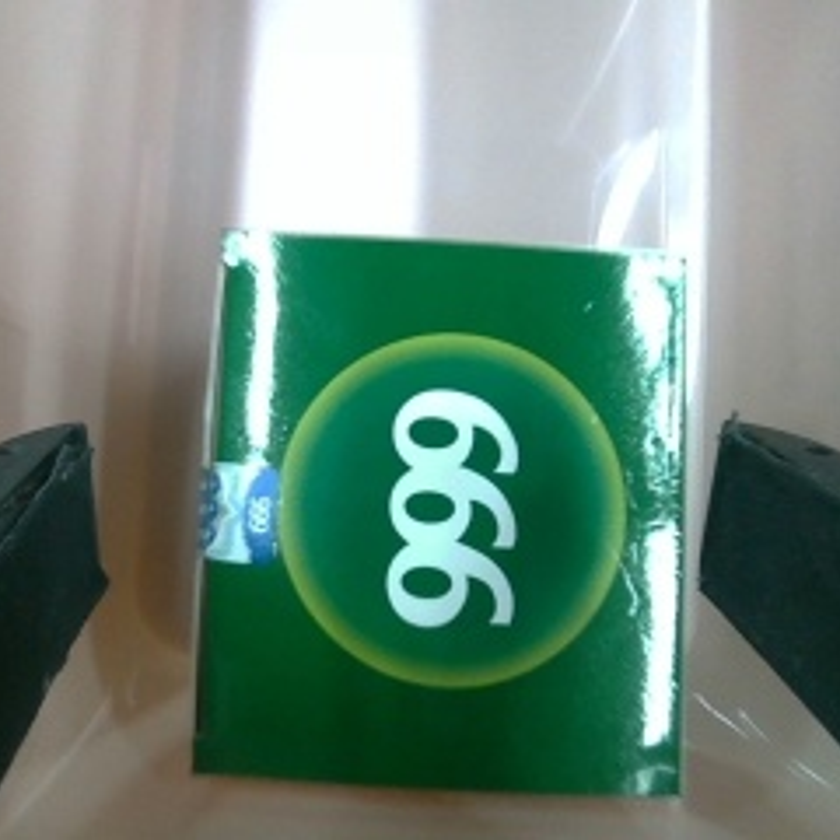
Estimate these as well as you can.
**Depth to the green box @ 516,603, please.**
~116 mm

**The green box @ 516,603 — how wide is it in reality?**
~74 mm

